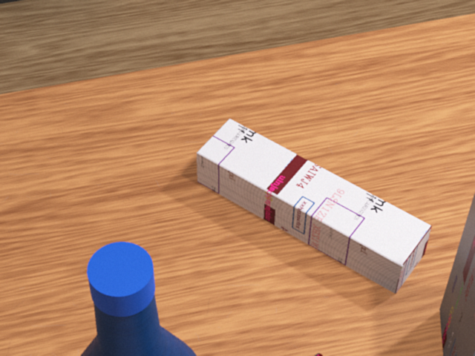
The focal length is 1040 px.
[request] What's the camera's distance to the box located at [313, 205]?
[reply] 82.7 centimetres.
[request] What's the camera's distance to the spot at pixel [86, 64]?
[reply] 231.3 centimetres.
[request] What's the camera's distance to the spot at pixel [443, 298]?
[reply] 79.6 centimetres.
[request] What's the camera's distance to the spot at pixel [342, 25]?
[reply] 240.2 centimetres.
